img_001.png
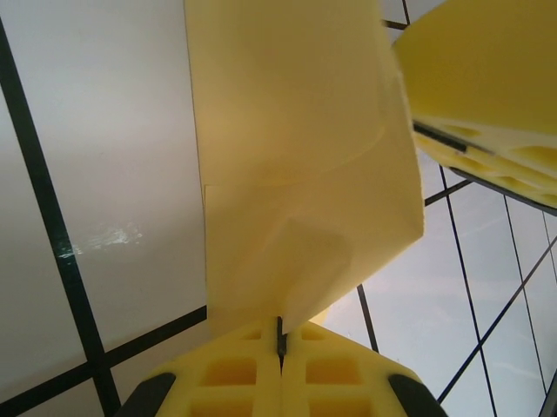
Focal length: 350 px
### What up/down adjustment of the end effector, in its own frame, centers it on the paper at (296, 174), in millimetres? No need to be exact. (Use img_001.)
28 up

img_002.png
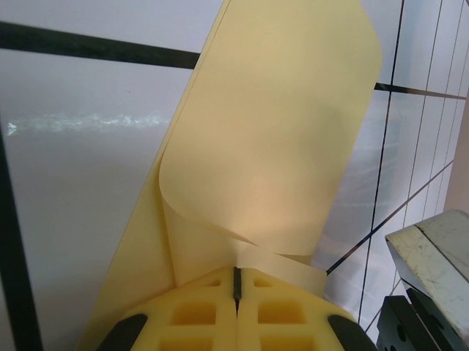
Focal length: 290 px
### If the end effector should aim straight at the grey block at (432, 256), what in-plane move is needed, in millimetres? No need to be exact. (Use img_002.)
52 to the right, 20 up

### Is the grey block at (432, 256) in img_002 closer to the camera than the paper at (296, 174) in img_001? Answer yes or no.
yes

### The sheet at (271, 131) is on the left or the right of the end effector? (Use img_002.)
right

